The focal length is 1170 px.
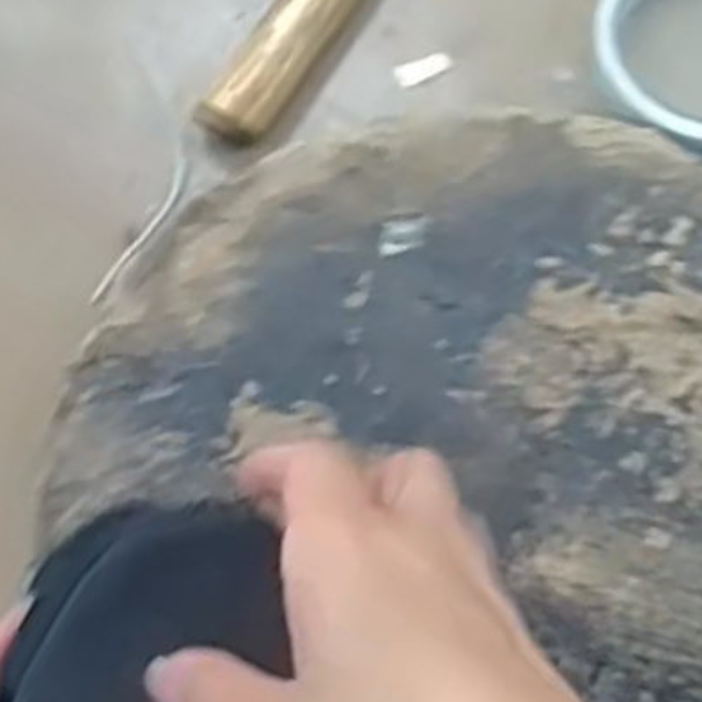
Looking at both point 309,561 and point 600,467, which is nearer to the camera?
point 309,561

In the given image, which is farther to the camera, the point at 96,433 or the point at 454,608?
the point at 96,433

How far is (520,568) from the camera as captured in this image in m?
0.357

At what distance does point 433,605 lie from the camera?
261 mm

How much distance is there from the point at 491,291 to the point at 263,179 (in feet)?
0.296

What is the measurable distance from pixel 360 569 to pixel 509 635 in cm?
3.6

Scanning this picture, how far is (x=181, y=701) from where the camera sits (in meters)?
0.292

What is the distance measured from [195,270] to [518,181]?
0.375 feet

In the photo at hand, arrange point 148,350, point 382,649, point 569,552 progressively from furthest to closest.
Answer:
point 148,350, point 569,552, point 382,649

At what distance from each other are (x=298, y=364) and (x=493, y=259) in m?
0.073

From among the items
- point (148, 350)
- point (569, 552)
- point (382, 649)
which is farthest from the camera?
point (148, 350)

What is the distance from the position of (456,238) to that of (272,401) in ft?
0.268

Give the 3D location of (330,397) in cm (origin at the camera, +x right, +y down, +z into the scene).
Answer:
(-0.6, 1.5, 38.5)

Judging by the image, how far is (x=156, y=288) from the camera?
40.4 cm

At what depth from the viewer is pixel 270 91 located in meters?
0.429

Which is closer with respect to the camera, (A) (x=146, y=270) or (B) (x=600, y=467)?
(B) (x=600, y=467)

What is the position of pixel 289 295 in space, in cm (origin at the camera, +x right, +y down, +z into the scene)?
(-2.0, -1.9, 39.7)

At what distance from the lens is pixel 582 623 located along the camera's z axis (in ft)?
1.143

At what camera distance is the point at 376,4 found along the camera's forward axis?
17.75 inches

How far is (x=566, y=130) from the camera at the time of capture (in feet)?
1.317

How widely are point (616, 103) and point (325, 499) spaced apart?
0.645 feet

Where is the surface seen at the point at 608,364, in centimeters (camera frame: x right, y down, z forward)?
(8.3, 0.4, 37.4)

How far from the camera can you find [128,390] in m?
0.395
